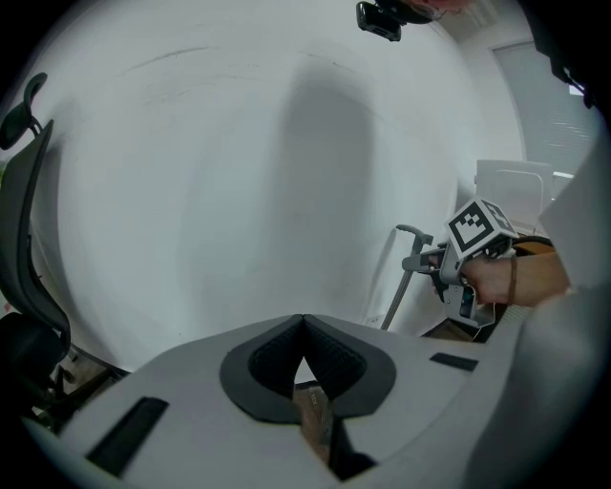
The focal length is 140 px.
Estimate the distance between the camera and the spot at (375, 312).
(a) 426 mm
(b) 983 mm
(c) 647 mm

(a)

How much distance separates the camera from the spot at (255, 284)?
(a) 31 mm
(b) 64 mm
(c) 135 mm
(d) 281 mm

(d)

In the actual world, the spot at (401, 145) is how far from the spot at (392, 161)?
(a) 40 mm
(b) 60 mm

(b)

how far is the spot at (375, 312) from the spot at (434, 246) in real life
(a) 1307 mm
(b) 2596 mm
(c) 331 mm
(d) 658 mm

(c)

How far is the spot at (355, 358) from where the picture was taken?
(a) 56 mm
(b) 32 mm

(a)

